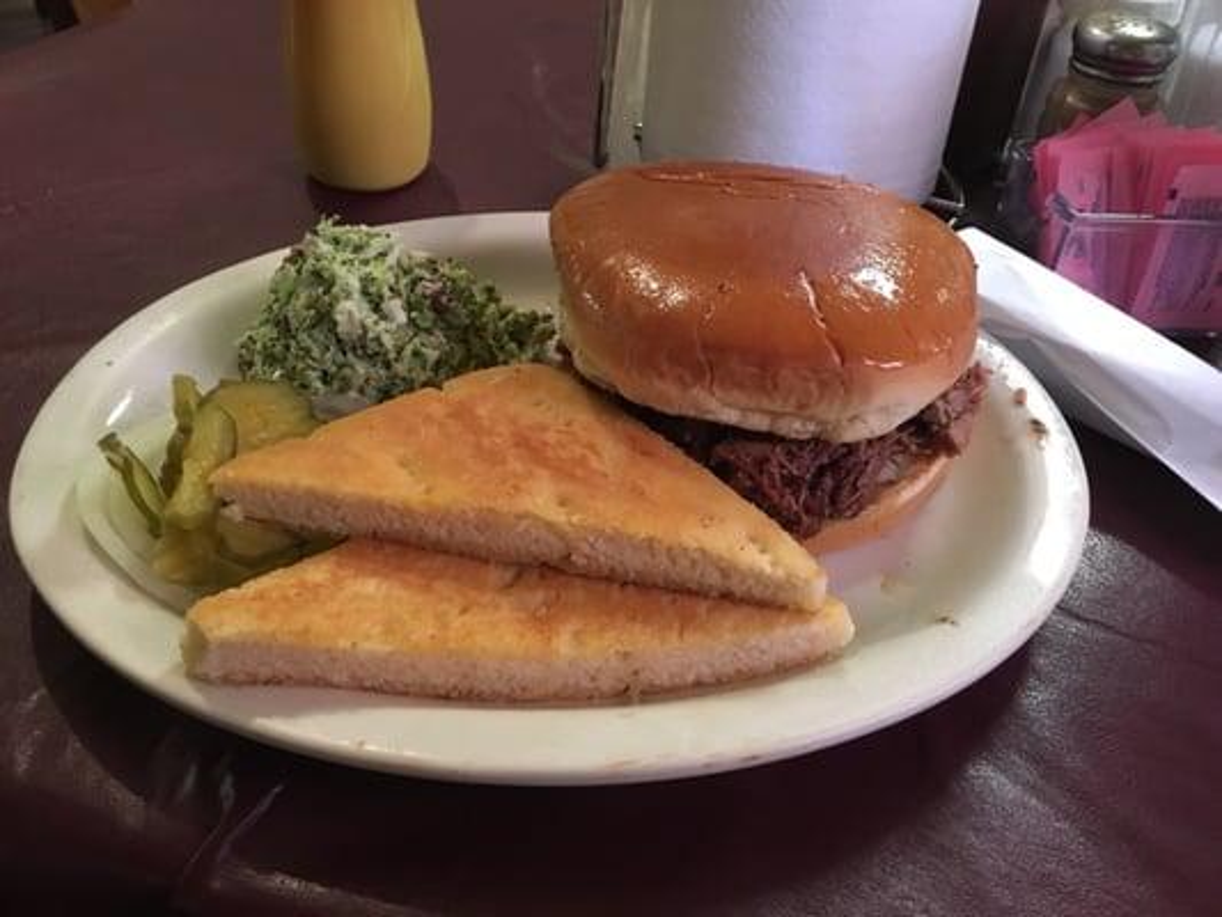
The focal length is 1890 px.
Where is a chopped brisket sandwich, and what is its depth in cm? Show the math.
Position in the image: (776, 333)
Opposite edges: (560, 200), (964, 443)
Size in pixels = √((964 - 560)² + (443 - 200)²) = 471 px
Actual size ≈ 12.8 cm
Distance from the camera = focal length × actual size / size in pixels = 1890 × 12.8 / 471 = 51.4 cm
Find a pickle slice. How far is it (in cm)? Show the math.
Position in the image: (200, 466)
Opposite edges: (182, 528), (221, 406)
Size in pixels = √((221 - 182)² + (528 - 406)²) = 128 px
Actual size ≈ 3.3 cm
Distance from the camera = focal length × actual size / size in pixels = 1890 × 3.3 / 128 = 48.7 cm
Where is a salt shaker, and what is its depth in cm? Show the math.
Position in the image: (1110, 67)
Opposite edges: (1037, 131), (1165, 24)
Size in pixels = √((1165 - 1037)² + (131 - 24)²) = 167 px
Actual size ≈ 5.6 cm
Distance from the camera = focal length × actual size / size in pixels = 1890 × 5.6 / 167 = 63.4 cm
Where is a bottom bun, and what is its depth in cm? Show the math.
Position in the image: (881, 510)
Opposite edges: (812, 553), (950, 464)
Size in pixels = √((950 - 812)² + (553 - 464)²) = 164 px
Actual size ≈ 4.6 cm
Distance from the camera = focal length × actual size / size in pixels = 1890 × 4.6 / 164 = 53.0 cm
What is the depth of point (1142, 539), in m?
0.541
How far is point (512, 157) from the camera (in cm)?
71.6
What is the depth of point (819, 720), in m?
0.448
